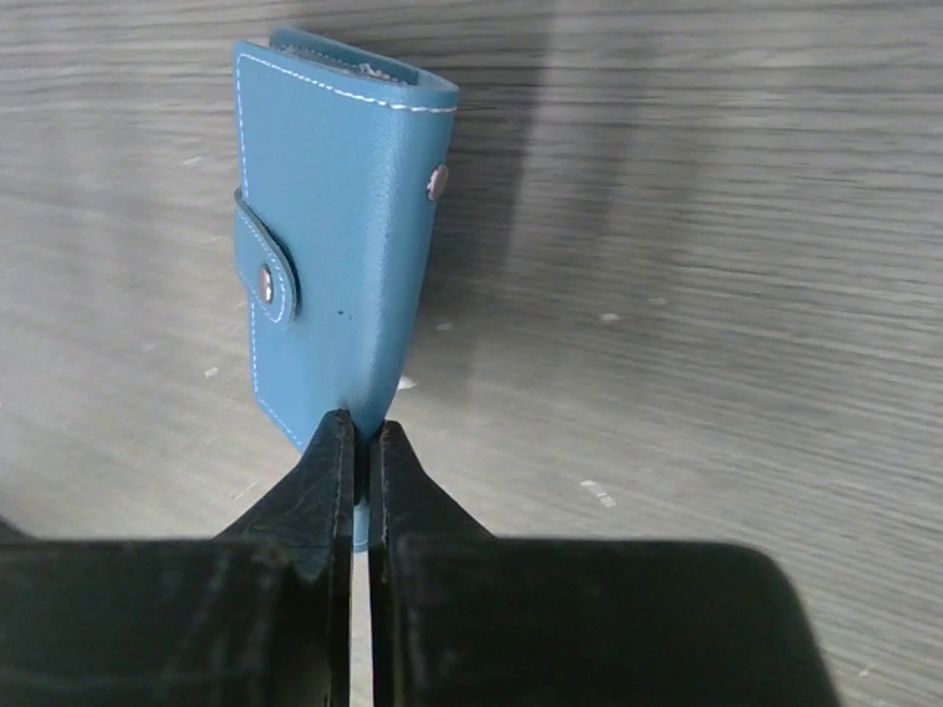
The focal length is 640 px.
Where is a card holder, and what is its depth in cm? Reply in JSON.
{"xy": [342, 111], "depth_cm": 11.3}
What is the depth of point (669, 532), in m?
0.166
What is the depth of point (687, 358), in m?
0.147
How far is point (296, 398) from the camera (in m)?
0.164
